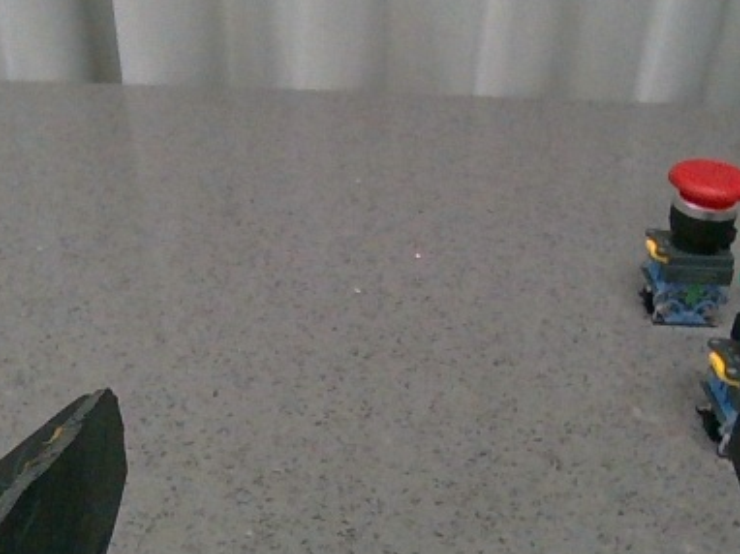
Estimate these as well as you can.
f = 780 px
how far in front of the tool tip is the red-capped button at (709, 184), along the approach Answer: Still 237 mm.
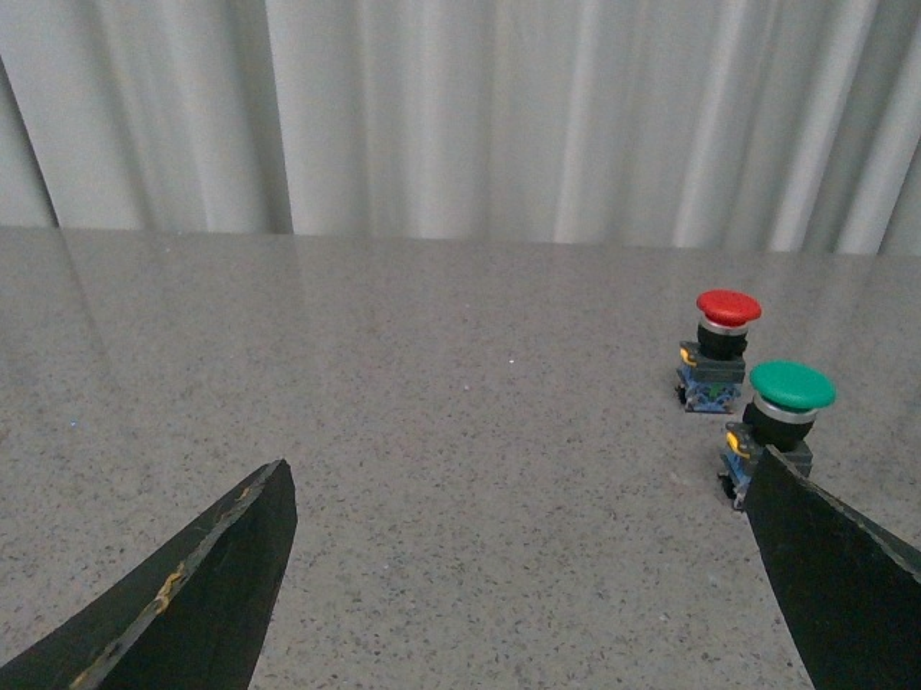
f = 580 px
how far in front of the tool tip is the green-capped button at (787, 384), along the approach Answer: Still 155 mm.
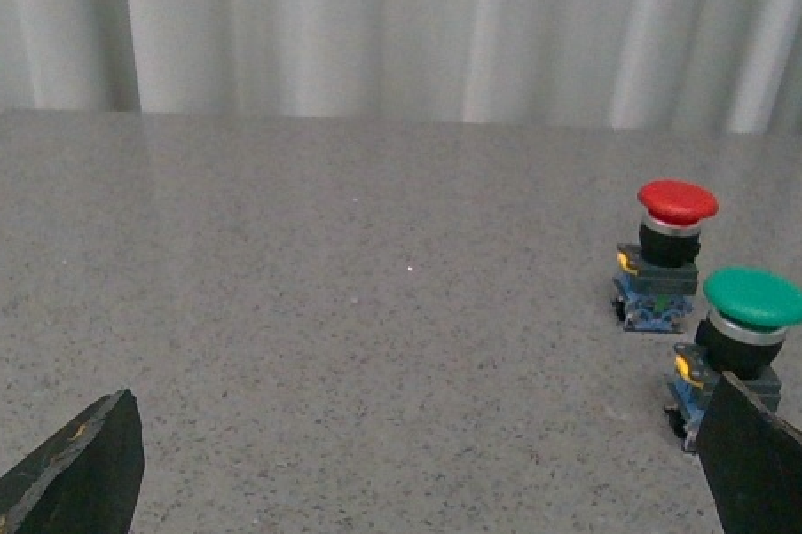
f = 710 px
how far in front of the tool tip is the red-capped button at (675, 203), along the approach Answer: Still 239 mm.
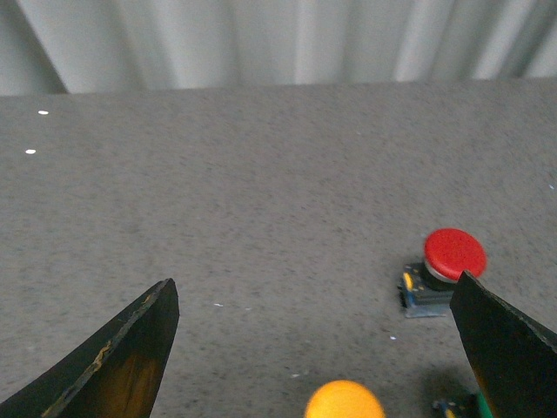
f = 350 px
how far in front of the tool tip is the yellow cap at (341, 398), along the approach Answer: Still 22 mm.
